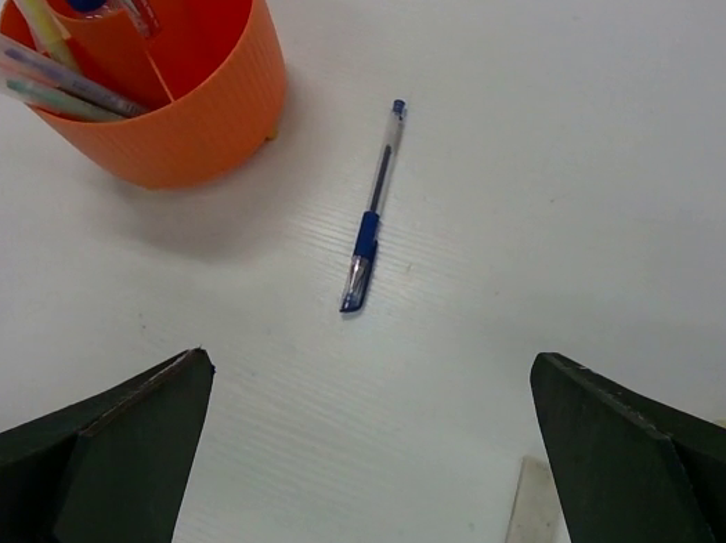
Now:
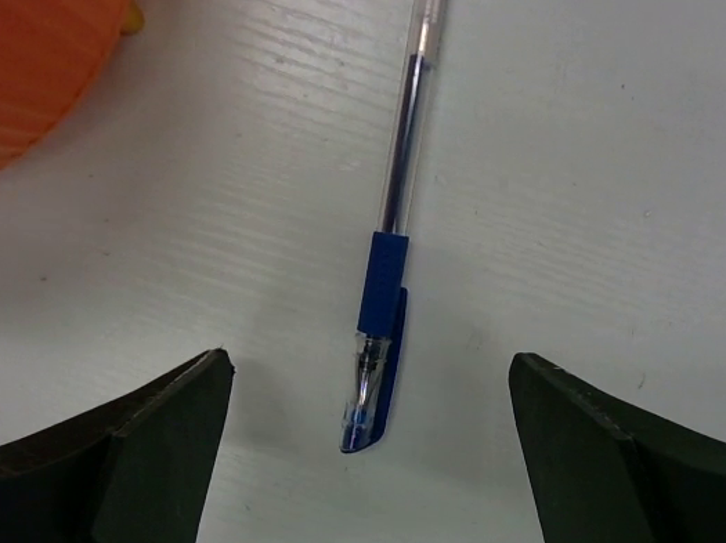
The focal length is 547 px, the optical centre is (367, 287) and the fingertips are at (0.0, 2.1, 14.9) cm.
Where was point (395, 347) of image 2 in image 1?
[370, 264]
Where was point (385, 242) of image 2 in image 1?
[369, 216]
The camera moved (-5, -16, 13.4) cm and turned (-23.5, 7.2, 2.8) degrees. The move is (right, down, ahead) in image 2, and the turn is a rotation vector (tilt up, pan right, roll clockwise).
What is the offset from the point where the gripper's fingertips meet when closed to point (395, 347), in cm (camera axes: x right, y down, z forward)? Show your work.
In image 1: (370, 264)
Lens distortion: small
With the camera's turn undone = (370, 264) rotated by (23.5, -7.2, -2.8) degrees = (289, 22)
Parallax in y = 22 - 347 = -325 px
Pixels from centre = 22 - 287 = -265 px
Depth = (focal length * move down - pixels from centre * move ahead) / parallax = (547 * (-16) - (-265) * 13.4) / (-325) = (-8752 - (-3551)) / (-325) = -5201 / (-325) = 16.0 cm
Right of the camera = (x - centre x) * depth / focal length = (395 - 367) * 16.0 / 547 = 0.8 cm
Down from the camera = (y - centre y) * depth / focal length = (347 - 287) * 16.0 / 547 = 1.8 cm
Offset = (right, down, depth) - fingertips = (0.8, 1.8, 16.0) - (0.0, 2.1, 14.9) = (0.8, -0.3, 1.1) cm
Would closing now pinch that exact spot? maybe
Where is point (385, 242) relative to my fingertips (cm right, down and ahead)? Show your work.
In image 1: (369, 216)
Lens distortion: small
With the camera's turn undone = (369, 216) rotated by (23.5, -7.2, -2.8) degrees = (284, -41)
Parallax in y = -41 - 242 = -283 px
Pixels from centre = -41 - 287 = -328 px
Depth = (focal length * move down - pixels from centre * move ahead) / parallax = (547 * (-16) - (-328) * 13.4) / (-283) = (-8752 - (-4395.2)) / (-283) = -4356.8 / (-283) = 15.4 cm
Right of the camera = (x - centre x) * depth / focal length = (385 - 367) * 15.4 / 547 = 0.5 cm
Down from the camera = (y - centre y) * depth / focal length = (242 - 287) * 15.4 / 547 = -1.3 cm
Offset = (right, down, depth) - fingertips = (0.5, -1.3, 15.4) - (0.0, 2.1, 14.9) = (0.5, -3.4, 0.5) cm
Would closing now pinch that exact spot? no
